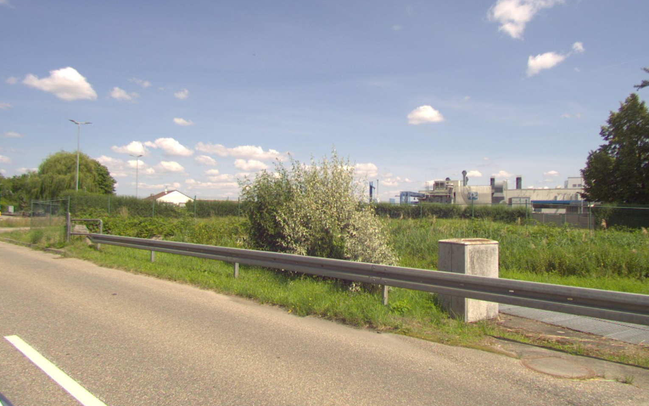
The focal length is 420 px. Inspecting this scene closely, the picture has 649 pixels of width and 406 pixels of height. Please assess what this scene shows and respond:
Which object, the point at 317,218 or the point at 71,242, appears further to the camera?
the point at 71,242

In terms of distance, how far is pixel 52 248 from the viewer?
1628cm

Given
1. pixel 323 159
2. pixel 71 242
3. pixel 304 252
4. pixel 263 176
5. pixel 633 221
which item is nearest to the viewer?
pixel 304 252

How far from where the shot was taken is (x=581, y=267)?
1477 cm

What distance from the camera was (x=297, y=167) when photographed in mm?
9919

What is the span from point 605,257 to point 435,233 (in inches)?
286

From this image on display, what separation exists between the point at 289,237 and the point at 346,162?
2097 mm

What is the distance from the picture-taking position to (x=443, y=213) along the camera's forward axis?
1574 inches

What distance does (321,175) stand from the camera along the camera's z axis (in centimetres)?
967

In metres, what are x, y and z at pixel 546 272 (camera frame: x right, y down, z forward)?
(5.55, 1.69, 10.46)

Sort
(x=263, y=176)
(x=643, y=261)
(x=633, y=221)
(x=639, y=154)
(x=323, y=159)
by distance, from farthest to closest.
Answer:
(x=639, y=154)
(x=633, y=221)
(x=643, y=261)
(x=263, y=176)
(x=323, y=159)

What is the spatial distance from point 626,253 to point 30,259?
2177 centimetres

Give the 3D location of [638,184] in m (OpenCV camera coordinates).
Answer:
(27.09, -1.60, 35.77)

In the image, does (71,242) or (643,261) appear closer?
(643,261)

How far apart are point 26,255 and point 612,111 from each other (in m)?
45.6

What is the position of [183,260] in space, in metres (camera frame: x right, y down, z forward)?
(-3.90, 1.53, 11.88)

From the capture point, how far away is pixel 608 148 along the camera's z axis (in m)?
39.0

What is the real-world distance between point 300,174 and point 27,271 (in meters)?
7.44

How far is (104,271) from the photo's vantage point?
1119 cm

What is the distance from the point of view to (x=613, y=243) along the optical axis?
18318 mm

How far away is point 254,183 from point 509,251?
12614mm

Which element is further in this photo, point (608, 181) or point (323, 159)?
point (608, 181)

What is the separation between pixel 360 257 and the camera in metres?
7.57
